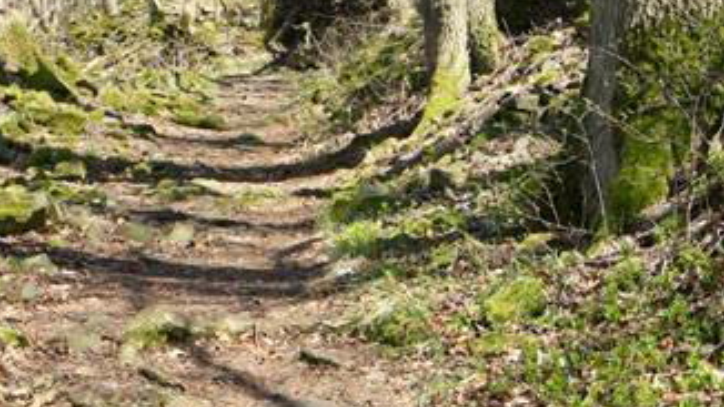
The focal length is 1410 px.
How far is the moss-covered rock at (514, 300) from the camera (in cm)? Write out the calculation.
Edges: (482, 302), (548, 302)
Physical size ~ 32.5 cm
Size in pixels = 548 - 482 = 66 px
Depth = focal length * physical size / size in pixels = 1410 * 32.5 / 66 = 694.3 cm
